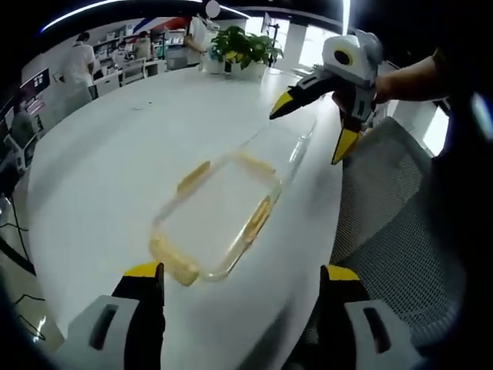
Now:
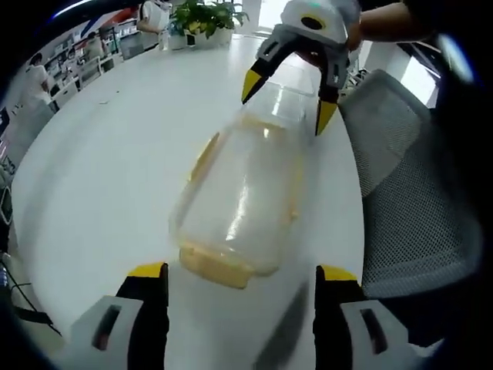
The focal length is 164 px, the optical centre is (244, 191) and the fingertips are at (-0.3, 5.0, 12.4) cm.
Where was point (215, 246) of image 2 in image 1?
[177, 246]
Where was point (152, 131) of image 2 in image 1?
[166, 146]
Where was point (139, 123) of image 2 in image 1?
[158, 136]
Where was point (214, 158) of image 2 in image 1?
[204, 180]
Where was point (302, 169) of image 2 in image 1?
[275, 207]
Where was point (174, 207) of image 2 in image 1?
[159, 210]
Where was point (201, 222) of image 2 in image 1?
[173, 226]
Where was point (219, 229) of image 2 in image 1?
[185, 235]
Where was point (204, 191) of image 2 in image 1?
[185, 204]
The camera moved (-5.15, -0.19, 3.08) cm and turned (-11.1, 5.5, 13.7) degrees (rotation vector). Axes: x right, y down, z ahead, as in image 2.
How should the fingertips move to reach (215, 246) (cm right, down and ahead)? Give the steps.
Same point in image 1: (177, 246)
Lens distortion: too large to triangulate
Estimated depth ≈ 14.0 cm
Right of the camera ≈ -2.5 cm
Down from the camera ≈ 5.0 cm
Offset = (right, down, depth) - fingertips = (-2.5, 5.0, 14.0) - (-0.3, 5.0, 12.4) = (-2.2, 0.0, 1.6) cm
Between the fingers? no
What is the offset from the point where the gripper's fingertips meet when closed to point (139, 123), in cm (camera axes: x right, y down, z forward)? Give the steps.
Same point in image 1: (158, 136)
Lens distortion: too large to triangulate
Estimated depth ≈ 22.1 cm
Right of the camera ≈ -18.1 cm
Down from the camera ≈ -11.6 cm
Offset = (right, down, depth) - fingertips = (-18.1, -11.6, 22.1) - (-0.3, 5.0, 12.4) = (-17.8, -16.6, 9.7) cm
Between the fingers? no
